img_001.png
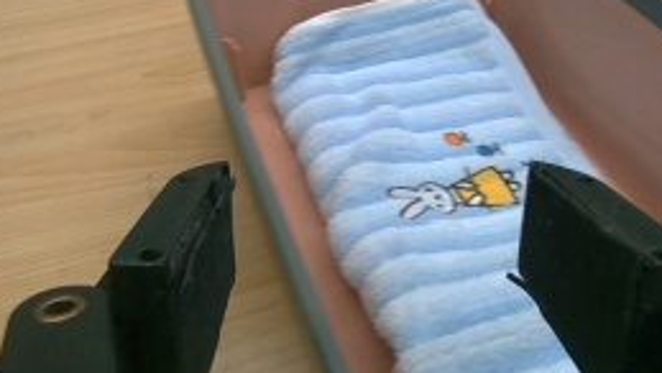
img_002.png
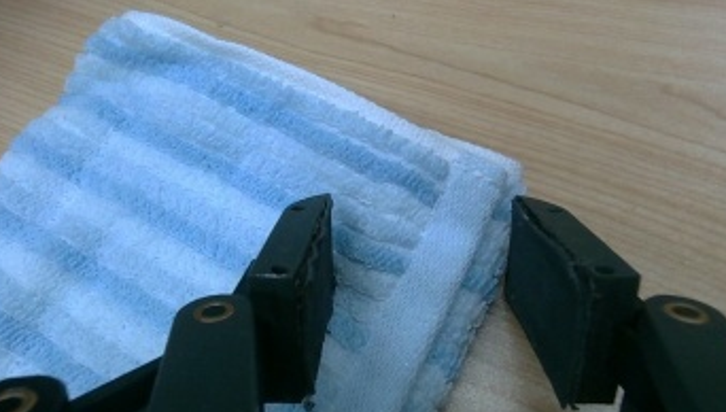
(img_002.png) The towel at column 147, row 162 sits 12.0 centimetres from the camera.
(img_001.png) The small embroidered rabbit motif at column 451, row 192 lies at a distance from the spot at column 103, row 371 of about 20.7 centimetres.
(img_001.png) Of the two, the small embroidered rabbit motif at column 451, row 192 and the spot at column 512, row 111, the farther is the spot at column 512, row 111.
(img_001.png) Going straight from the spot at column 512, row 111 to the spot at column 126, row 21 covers 25.1 centimetres.
